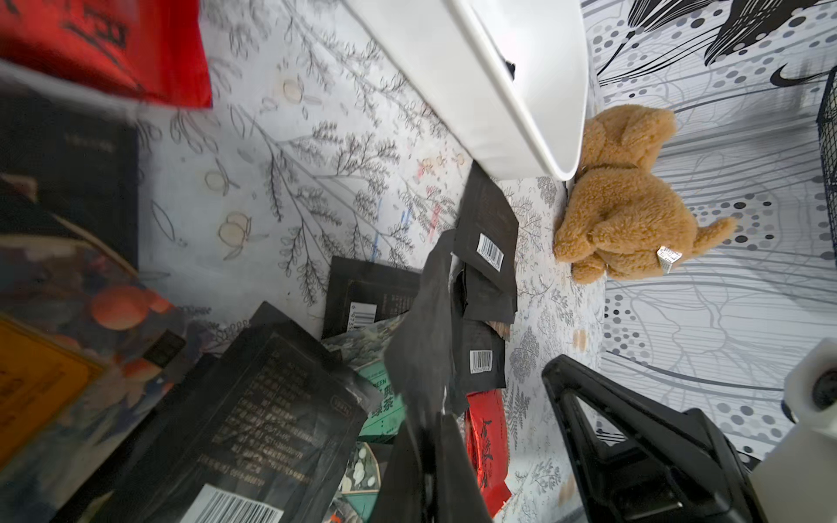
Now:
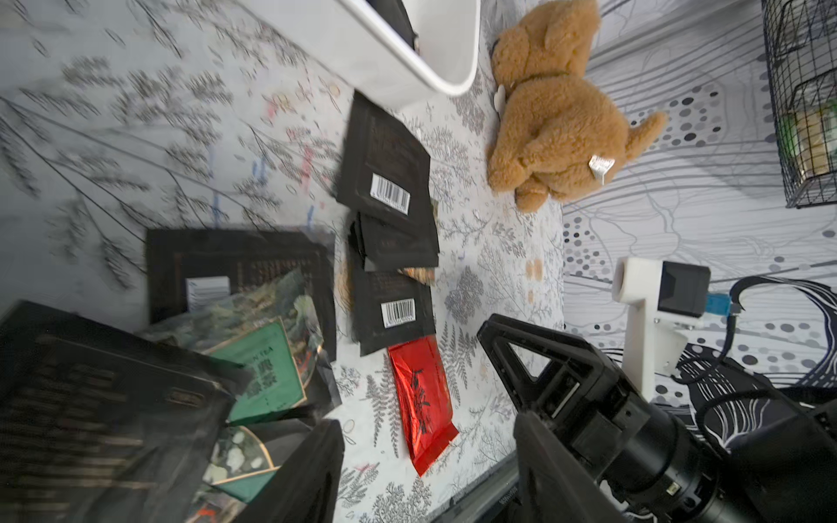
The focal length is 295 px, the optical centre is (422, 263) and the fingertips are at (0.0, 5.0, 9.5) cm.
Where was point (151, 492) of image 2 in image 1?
[309, 487]
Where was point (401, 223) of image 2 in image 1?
[494, 279]
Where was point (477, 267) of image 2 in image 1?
[537, 329]
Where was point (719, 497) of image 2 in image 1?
out of view
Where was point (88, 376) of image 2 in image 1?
[292, 373]
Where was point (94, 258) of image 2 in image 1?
[300, 274]
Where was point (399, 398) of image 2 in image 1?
[470, 445]
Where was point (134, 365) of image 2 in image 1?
[318, 370]
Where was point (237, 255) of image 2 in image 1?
[385, 288]
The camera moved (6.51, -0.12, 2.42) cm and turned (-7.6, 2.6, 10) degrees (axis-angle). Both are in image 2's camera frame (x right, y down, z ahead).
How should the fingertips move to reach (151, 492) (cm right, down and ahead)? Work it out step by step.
In image 1: (309, 487)
Lens distortion: small
Without the rotation = (309, 487) rotated by (7.6, -2.6, -10) degrees = (339, 449)
Parallax in x = 339 - 151 = 188 px
Pixels from centre = 339 - 422 = -83 px
Depth = (focal length · move right - pixels from centre · move ahead) / parallax = (295 · 6.51 - (-83) · 2.42) / 188 = (1920.45 - (-200.86)) / 188 = 2121.31 / 188 = 11.3 cm
Right of the camera ≈ -10.5 cm
Down from the camera ≈ 8.2 cm
From the fingertips = (right, down, depth) - fingertips = (-10.5, 8.2, 11.3) - (0.0, 5.0, 9.5) = (-10.5, 3.2, 1.8) cm
Between the fingers? no
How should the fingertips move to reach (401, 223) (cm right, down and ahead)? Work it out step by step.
In image 1: (494, 279)
Lens distortion: small
Without the rotation = (494, 279) rotated by (7.6, -2.6, -10) degrees = (479, 228)
Parallax in x = 479 - 401 = 78 px
Pixels from centre = 479 - 422 = 57 px
Depth = (focal length · move right - pixels from centre · move ahead) / parallax = (295 · 6.51 - 57 · 2.42) / 78 = (1920.45 - 137.94) / 78 = 1782.51 / 78 = 22.9 cm
Right of the camera ≈ -1.7 cm
Down from the camera ≈ -2.9 cm
From the fingertips = (right, down, depth) - fingertips = (-1.7, -2.9, 22.9) - (0.0, 5.0, 9.5) = (-1.7, -7.9, 13.4) cm
Between the fingers? no
